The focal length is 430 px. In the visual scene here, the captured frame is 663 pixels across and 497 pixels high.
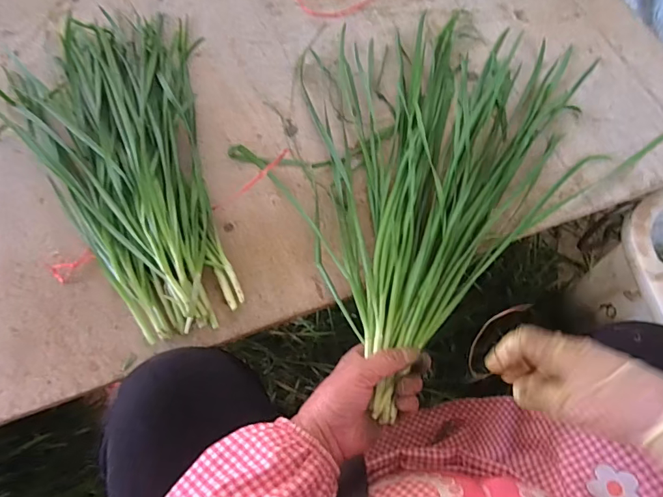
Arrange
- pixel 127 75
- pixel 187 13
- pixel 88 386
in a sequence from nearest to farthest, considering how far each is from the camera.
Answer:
pixel 88 386 < pixel 127 75 < pixel 187 13

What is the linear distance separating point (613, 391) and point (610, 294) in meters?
0.311

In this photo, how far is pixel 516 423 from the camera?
428mm

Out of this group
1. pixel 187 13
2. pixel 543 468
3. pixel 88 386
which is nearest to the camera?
pixel 543 468

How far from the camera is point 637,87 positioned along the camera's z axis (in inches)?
19.75

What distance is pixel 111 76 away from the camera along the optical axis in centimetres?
54.2

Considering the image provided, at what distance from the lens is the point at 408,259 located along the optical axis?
0.410m

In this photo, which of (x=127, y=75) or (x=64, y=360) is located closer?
(x=64, y=360)

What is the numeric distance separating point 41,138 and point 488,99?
52.9cm

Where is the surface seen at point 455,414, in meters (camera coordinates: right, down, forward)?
(0.144, 0.192, 0.489)

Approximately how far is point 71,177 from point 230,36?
0.278 meters

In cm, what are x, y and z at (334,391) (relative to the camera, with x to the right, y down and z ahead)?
(0.3, 11.6, 34.9)

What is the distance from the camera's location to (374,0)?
60.1cm

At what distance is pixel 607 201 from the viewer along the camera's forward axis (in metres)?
0.448

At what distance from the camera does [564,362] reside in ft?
1.005

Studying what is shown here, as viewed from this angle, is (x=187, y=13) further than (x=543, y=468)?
Yes

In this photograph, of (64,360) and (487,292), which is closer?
(64,360)

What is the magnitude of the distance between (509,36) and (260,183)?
14.90 inches

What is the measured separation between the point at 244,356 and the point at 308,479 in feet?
1.594

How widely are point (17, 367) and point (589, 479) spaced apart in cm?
52.8

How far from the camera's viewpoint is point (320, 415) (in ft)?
1.135

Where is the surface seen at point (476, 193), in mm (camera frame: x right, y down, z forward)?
(155, -59, 447)

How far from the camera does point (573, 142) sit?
1.570ft
